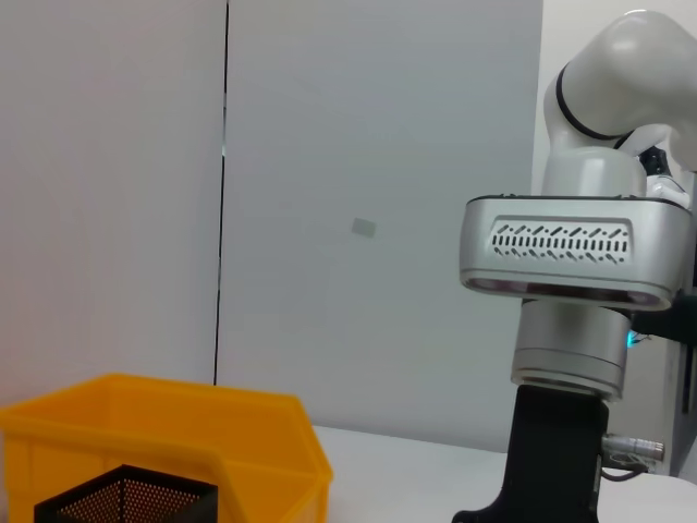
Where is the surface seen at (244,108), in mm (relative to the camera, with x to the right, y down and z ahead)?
(-129, -209, 890)

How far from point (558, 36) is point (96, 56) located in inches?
87.39

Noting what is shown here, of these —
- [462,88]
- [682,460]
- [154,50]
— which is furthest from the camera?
[682,460]

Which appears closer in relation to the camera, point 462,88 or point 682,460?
point 462,88

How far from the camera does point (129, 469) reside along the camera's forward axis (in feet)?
1.372

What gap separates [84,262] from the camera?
649 millimetres

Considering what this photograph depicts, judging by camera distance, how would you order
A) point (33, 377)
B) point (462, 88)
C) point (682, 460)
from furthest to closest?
1. point (682, 460)
2. point (462, 88)
3. point (33, 377)

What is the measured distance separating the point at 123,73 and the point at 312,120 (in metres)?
0.259

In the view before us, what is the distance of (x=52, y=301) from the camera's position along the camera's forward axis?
2.011 ft

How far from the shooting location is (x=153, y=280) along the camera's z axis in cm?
76.1

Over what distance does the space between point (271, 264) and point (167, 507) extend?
1.654 ft

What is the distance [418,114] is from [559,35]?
1.921 m

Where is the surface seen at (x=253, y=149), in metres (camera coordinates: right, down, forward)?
(-0.118, -0.154, 0.889)

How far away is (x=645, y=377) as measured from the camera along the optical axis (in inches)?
93.32

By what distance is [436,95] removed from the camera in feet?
2.740

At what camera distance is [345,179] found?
86.3cm

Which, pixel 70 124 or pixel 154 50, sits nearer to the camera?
pixel 70 124

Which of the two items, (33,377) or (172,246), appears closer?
(33,377)

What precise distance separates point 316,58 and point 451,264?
32.0cm

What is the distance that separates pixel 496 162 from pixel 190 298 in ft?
1.372

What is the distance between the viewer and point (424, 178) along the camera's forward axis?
0.841m

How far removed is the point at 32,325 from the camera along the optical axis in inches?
23.26

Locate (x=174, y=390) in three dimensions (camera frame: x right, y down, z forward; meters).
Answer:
(-0.144, 0.110, 0.578)
